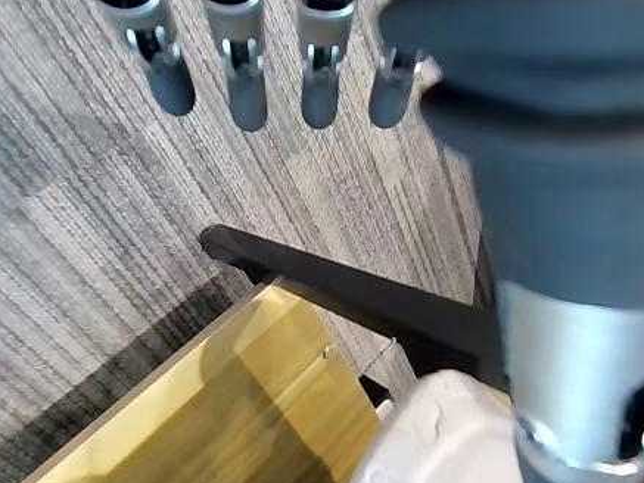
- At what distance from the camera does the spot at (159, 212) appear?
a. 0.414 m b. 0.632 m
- a
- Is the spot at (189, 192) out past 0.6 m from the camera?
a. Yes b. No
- b
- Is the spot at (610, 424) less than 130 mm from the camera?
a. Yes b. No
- a
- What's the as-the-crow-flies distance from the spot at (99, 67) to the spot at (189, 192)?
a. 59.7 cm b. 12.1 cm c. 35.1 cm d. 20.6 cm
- b
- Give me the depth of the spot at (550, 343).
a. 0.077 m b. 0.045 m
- a
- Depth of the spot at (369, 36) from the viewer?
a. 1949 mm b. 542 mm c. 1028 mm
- b
